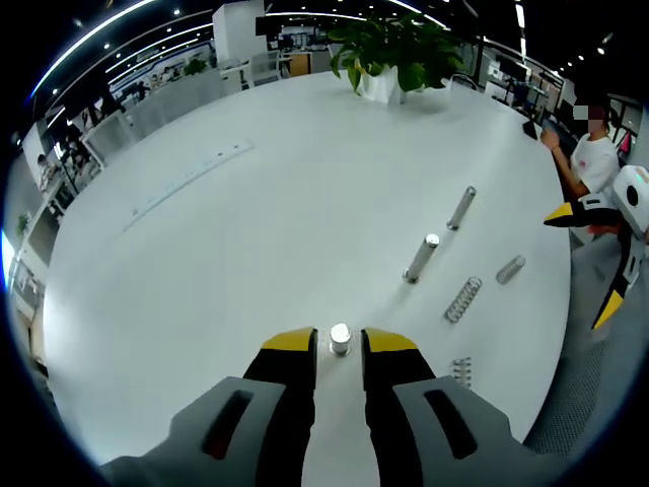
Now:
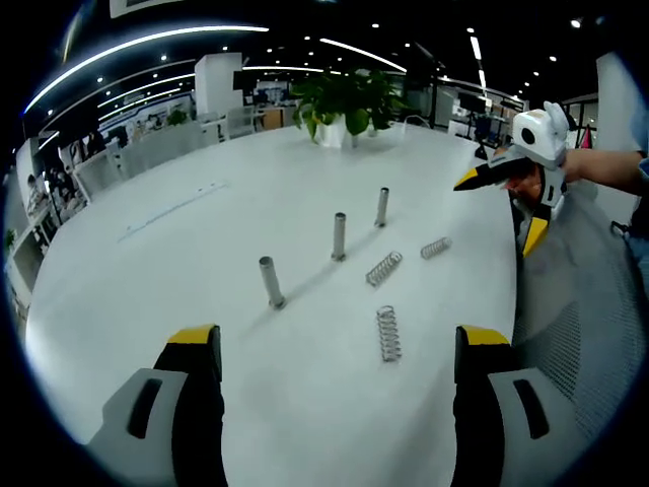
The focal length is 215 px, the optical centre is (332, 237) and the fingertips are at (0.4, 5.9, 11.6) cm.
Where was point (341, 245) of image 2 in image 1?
[418, 268]
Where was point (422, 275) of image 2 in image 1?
[498, 306]
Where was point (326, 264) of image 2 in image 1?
[397, 287]
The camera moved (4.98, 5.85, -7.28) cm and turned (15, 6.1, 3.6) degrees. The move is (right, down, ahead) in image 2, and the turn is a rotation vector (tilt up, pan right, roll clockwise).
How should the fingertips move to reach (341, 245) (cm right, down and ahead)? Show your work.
In image 1: (418, 268)
Lens distortion: small
Without the rotation = (418, 268) rotated by (-15, -6.1, -3.6) degrees = (401, 322)
Parallax in y = 322 - 245 = 77 px
Pixels from centre = 322 - 237 = 85 px
Depth = (focal length · move down - pixels from centre · move ahead) / parallax = (215 · 5.85 - 85 · (-7.28)) / 77 = (1257.75 - (-618.8)) / 77 = 1876.55 / 77 = 24.4 cm
Right of the camera = (x - centre x) · depth / focal length = (341 - 332) · 24.4 / 215 = 1.0 cm
Down from the camera = (y - centre y) · depth / focal length = (245 - 237) · 24.4 / 215 = 0.9 cm
From the fingertips = (right, down, depth) - fingertips = (1.0, 0.9, 24.4) - (0.4, 5.9, 11.6) = (0.6, -5.0, 12.8) cm
Would closing now pinch that exact spot? no
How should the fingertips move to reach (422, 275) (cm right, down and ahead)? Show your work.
In image 1: (498, 306)
Lens distortion: too large to triangulate
Depth by eye ≈ 23.1 cm
Right of the camera ≈ 10.4 cm
Down from the camera ≈ 4.3 cm
From the fingertips = (right, down, depth) - fingertips = (10.4, 4.3, 23.1) - (0.4, 5.9, 11.6) = (10.0, -1.6, 11.5) cm
Would closing now pinch that exact spot? no
